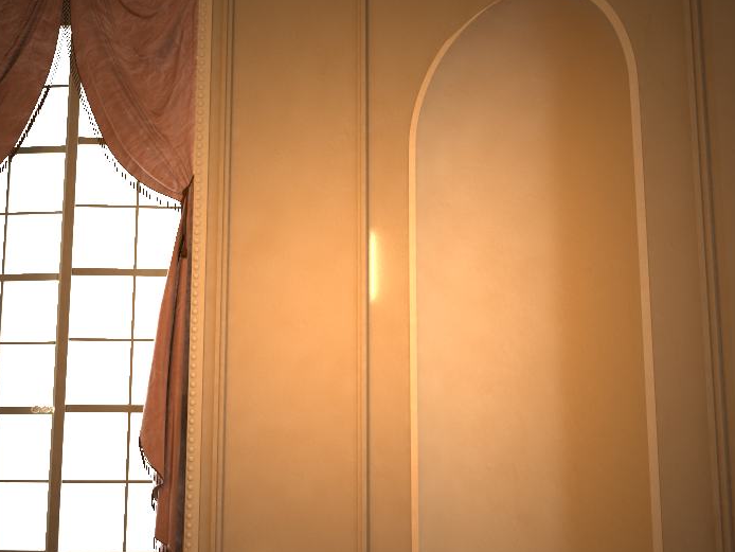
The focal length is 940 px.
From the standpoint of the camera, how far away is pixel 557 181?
3790 millimetres

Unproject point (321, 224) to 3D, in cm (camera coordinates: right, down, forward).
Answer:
(-19, -21, 386)

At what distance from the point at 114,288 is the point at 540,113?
203cm

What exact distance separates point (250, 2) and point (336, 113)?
2.37 feet

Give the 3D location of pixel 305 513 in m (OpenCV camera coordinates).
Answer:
(-0.24, 0.93, 3.65)

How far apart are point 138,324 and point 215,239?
0.57m

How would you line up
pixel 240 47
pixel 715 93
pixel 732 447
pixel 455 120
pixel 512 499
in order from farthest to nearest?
pixel 240 47, pixel 455 120, pixel 512 499, pixel 715 93, pixel 732 447

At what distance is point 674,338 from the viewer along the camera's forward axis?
9.37 ft

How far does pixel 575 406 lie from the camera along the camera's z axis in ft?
11.8

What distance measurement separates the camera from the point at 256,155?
4.05 m

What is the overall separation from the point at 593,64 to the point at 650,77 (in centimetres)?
61

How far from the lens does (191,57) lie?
14.0 ft

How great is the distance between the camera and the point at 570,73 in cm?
373

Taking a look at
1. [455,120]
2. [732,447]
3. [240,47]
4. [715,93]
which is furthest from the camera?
[240,47]

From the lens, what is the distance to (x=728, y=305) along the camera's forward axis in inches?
107

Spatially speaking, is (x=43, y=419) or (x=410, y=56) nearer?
(x=410, y=56)

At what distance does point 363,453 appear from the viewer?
11.6 feet

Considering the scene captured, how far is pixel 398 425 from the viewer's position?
11.5 ft

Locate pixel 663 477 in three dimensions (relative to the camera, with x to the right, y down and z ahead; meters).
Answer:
(0.89, 0.61, 2.82)

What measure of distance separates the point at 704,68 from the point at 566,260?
3.35 feet

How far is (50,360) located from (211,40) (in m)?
1.63

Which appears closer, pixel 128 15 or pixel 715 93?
pixel 715 93

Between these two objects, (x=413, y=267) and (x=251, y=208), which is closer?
(x=413, y=267)
